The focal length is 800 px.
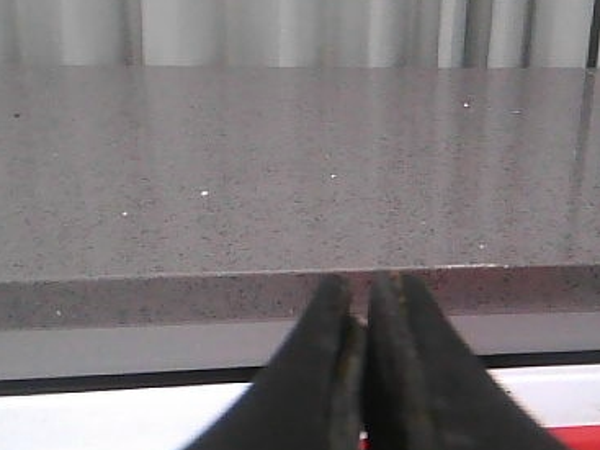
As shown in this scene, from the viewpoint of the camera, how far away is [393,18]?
1.17 m

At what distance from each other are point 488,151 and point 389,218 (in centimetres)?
22.1

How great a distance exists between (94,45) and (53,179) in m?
0.46

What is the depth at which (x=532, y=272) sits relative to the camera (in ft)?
2.02

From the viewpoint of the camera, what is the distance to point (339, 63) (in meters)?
1.21

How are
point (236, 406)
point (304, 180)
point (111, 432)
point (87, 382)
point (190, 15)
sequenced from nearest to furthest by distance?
point (236, 406)
point (111, 432)
point (87, 382)
point (304, 180)
point (190, 15)

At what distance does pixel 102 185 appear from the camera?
76.6 cm

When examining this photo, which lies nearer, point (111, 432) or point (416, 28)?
point (111, 432)

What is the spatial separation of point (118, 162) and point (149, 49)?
1.322 ft

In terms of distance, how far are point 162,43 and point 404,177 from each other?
53.2cm

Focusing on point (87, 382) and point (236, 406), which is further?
point (87, 382)

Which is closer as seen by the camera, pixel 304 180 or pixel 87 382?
pixel 87 382

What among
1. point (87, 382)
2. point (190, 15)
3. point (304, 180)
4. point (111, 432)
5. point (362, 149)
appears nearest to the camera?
point (111, 432)

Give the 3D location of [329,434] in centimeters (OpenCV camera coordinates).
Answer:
(0.3, 2.0, 7.9)

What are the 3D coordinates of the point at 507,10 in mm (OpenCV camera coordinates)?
(313, -323, 1171)

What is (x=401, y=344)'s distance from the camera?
98 millimetres

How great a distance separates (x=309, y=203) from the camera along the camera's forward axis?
2.394 feet

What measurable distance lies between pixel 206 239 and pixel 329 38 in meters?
0.62

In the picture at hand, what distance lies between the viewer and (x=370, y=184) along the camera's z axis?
771 mm

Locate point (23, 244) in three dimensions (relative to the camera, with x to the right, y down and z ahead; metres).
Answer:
(-0.214, 0.014, 0.656)

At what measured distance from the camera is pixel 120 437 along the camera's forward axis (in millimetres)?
596

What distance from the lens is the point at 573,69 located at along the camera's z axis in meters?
1.23

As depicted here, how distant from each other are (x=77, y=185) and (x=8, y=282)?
0.588ft
